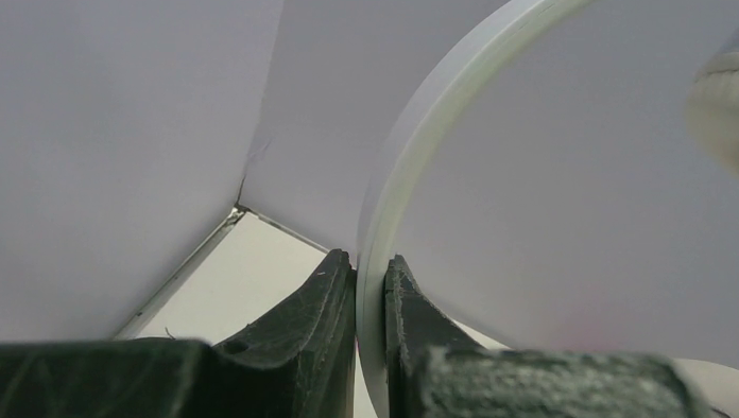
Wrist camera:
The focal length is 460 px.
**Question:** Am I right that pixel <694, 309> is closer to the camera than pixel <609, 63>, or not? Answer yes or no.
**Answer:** no

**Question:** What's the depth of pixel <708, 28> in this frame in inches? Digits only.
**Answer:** 20

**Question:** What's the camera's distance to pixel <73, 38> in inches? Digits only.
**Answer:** 14

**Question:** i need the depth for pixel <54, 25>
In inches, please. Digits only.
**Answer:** 13

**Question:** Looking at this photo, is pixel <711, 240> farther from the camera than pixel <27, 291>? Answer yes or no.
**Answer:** yes

